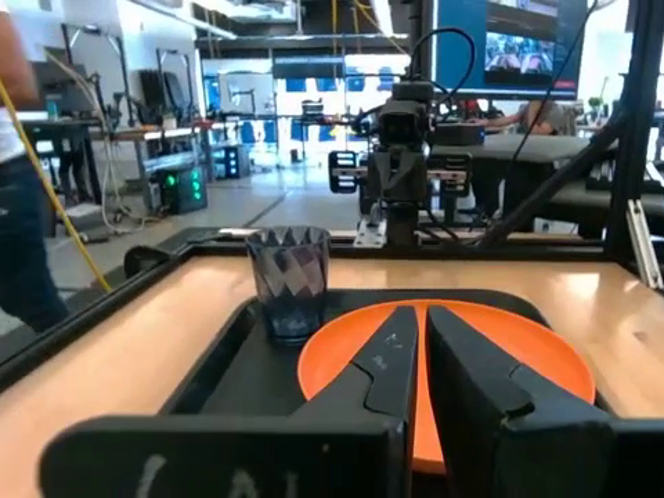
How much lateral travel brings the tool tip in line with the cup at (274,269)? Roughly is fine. left by 0.12 m
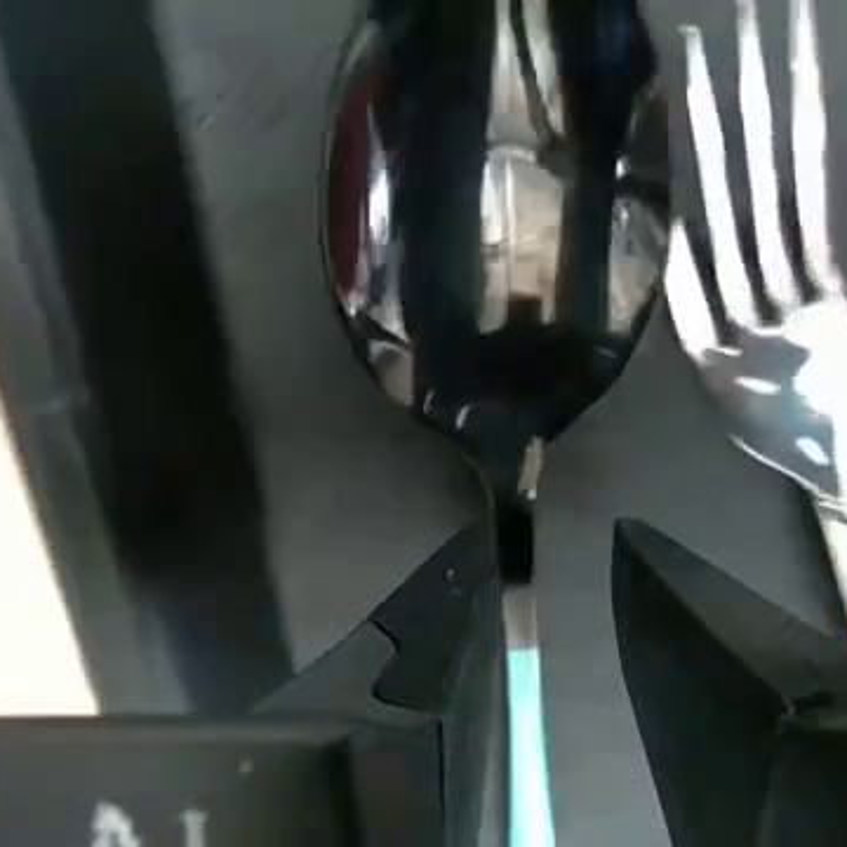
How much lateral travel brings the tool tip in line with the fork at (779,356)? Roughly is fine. right by 0.03 m
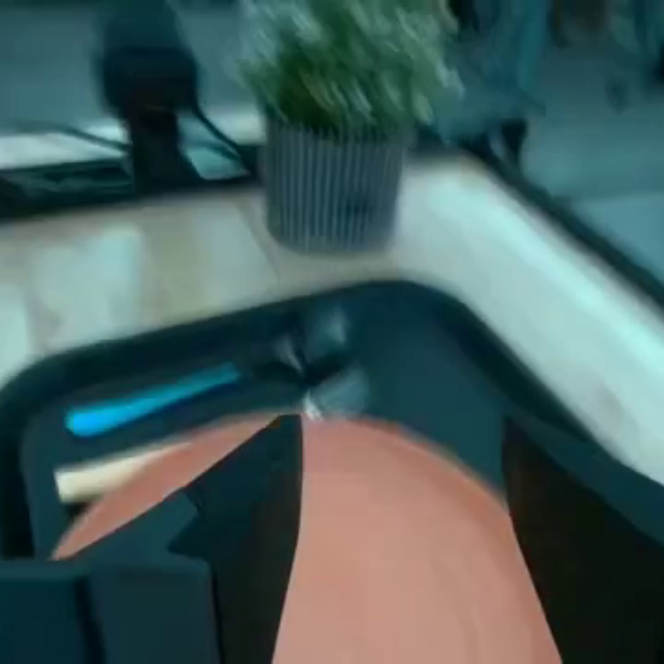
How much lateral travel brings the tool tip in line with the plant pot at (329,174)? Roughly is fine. left by 0.02 m
